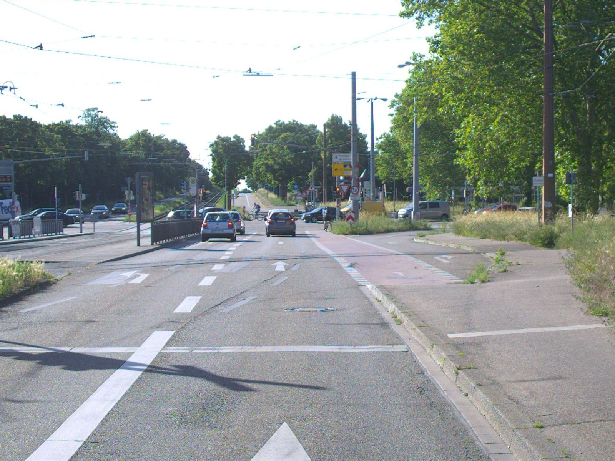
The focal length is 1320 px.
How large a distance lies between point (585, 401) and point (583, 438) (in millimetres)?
1329

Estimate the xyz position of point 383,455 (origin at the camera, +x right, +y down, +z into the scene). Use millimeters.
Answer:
(466, 1375, 8121)

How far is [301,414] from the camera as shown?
9580mm

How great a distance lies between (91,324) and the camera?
16.8 metres

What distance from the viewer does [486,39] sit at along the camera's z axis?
2098 inches

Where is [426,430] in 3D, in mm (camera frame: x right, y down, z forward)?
(800, 1341, 8898)

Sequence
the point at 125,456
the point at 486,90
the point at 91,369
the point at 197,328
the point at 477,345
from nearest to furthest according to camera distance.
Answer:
1. the point at 125,456
2. the point at 91,369
3. the point at 477,345
4. the point at 197,328
5. the point at 486,90

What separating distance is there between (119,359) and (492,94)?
4309 cm

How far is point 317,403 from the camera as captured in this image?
1009 centimetres

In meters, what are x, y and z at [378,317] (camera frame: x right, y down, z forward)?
(0.96, 1.15, 17.62)

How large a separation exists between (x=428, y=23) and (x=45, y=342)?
44.3 m

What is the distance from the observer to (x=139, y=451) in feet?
26.7

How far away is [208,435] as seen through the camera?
8.65 meters

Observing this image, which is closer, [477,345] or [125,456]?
[125,456]

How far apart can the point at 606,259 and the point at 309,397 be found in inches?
435

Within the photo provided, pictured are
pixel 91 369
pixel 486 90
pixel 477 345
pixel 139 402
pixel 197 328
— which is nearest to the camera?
pixel 139 402

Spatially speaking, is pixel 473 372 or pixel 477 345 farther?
pixel 477 345

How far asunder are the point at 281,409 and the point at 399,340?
16.7 feet

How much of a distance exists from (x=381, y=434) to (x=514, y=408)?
3.34 feet

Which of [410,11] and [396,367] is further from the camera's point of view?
[410,11]

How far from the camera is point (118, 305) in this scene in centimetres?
1959

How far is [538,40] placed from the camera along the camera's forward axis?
62.5 m

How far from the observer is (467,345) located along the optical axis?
13038 millimetres
